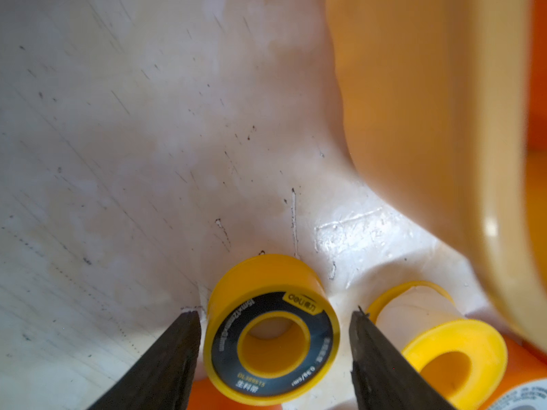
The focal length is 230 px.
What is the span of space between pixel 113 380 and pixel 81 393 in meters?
0.014

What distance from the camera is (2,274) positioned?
82mm

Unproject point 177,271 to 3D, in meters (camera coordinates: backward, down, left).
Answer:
(-0.093, 0.025, 0.039)

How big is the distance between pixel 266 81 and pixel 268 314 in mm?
78

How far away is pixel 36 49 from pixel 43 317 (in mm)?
90

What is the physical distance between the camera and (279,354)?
96mm

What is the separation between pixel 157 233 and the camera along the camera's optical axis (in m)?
0.087

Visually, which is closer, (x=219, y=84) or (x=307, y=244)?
(x=219, y=84)

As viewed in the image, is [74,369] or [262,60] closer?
[262,60]

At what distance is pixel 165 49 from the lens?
0.071 m

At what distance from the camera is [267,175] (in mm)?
87

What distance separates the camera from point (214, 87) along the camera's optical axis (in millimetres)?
77

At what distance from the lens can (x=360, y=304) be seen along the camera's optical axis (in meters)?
0.111

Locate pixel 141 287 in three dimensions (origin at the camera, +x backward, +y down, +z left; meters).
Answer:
(-0.092, 0.031, 0.053)

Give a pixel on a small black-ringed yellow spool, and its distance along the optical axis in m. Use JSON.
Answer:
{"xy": [272, 333], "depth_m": 0.099}

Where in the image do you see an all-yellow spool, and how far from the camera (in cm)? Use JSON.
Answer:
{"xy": [436, 337], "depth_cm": 9.0}

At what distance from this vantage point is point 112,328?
95mm

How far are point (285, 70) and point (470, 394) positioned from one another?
0.473 ft
